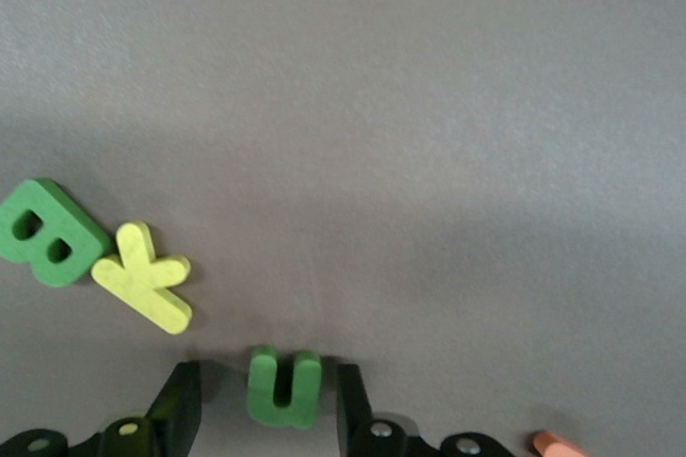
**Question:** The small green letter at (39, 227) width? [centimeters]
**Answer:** To grasp the small green letter at (39, 227), the gripper must open about 3.2cm.

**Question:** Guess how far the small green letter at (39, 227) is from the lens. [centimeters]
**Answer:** The camera is separated from the small green letter at (39, 227) by 14.9cm.

